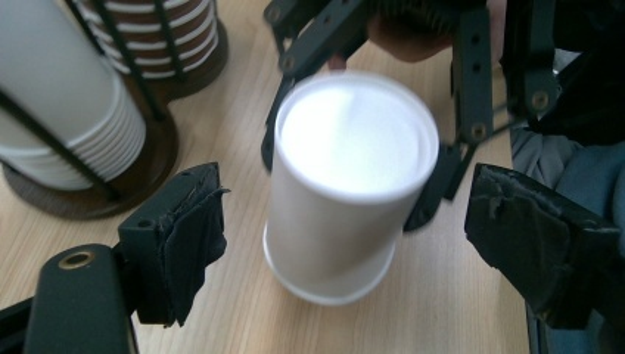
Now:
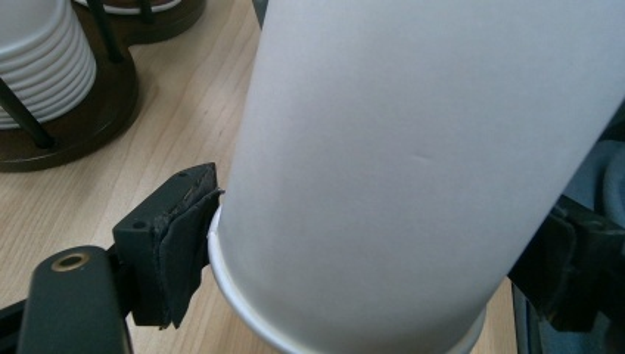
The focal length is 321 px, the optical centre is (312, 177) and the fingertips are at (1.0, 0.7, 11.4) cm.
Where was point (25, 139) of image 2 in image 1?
[99, 195]
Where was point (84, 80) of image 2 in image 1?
[137, 143]
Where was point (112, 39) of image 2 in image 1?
[155, 104]
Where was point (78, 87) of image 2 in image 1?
[133, 149]
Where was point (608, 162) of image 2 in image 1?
[619, 170]
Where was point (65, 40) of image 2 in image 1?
[122, 117]
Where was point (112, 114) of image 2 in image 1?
[161, 166]
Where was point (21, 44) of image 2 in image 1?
[95, 130]
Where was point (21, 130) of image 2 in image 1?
[94, 189]
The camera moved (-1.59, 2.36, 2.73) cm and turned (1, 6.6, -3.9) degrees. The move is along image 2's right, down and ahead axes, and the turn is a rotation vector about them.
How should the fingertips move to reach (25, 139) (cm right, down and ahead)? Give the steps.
In image 1: (99, 195)
Lens distortion: small
With the camera's turn undone = (99, 195) rotated by (-1, -6.6, 3.9) degrees = (40, 185)
Shift in y = 185 - 139 = 46 px
Pixels from centre = 185 - 177 = 8 px
Depth = (focal length × move down - pixels from centre × move ahead) / shift = (321 × 2.36 - 8 × 2.73) / 46 = (757.56 - 21.84) / 46 = 735.72 / 46 = 16.0 cm
Right of the camera ≈ -14.5 cm
Down from the camera ≈ -1.9 cm
Offset = (right, down, depth) - fingertips = (-14.5, -1.9, 16.0) - (1.0, 0.7, 11.4) = (-15.5, -2.6, 4.6) cm
Would the fingertips close on that exact spot? no
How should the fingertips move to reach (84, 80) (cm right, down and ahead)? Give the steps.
In image 1: (137, 143)
Lens distortion: small
With the camera's turn undone = (137, 143) rotated by (-1, -6.6, 3.9) degrees = (89, 132)
Shift in y = 132 - 80 = 52 px
Pixels from centre = 132 - 177 = -45 px
Depth = (focal length × move down - pixels from centre × move ahead) / shift = (321 × 2.36 - (-45) × 2.73) / 52 = (757.56 - (-122.85)) / 52 = 880.41 / 52 = 16.9 cm
Right of the camera = (x - centre x) × depth / focal length = (84 - 312) × 16.9 / 321 = -12.0 cm
Down from the camera = (y - centre y) × depth / focal length = (80 - 177) × 16.9 / 321 = -5.1 cm
Offset = (right, down, depth) - fingertips = (-12.0, -5.1, 16.9) - (1.0, 0.7, 11.4) = (-13.0, -5.8, 5.5) cm
Would the fingertips close on that exact spot? no
